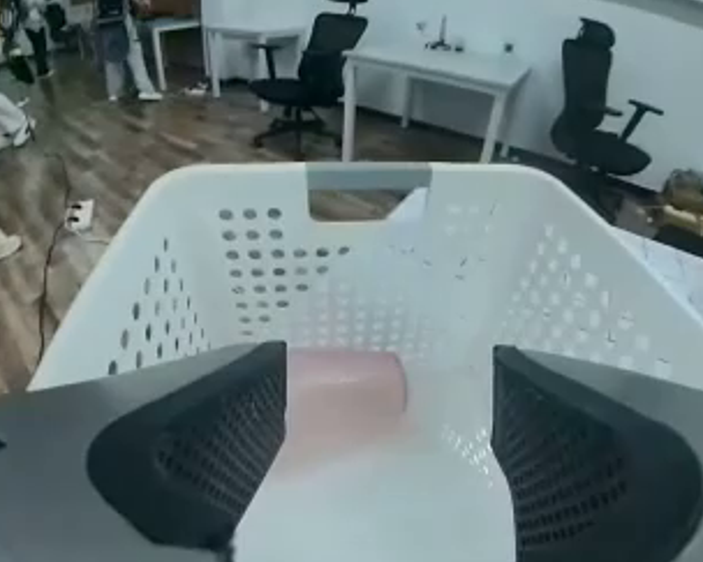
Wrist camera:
Point 183,19 or point 61,156: which one is nearer the camera? Answer: Point 61,156.
how much farther is point 163,160 compared to the cup near 345,405
(Unit: cm) Roughly is fine. Spell it out. Answer: One hundred ninety-seven centimetres.
Does point 297,153 lie farther from the camera than point 607,112? Answer: Yes.
Work out how far point 218,128 is from the camera's viewpoint. (Unit: cm) Roughly is fine. Spell it out. Answer: Two hundred sixty-five centimetres.
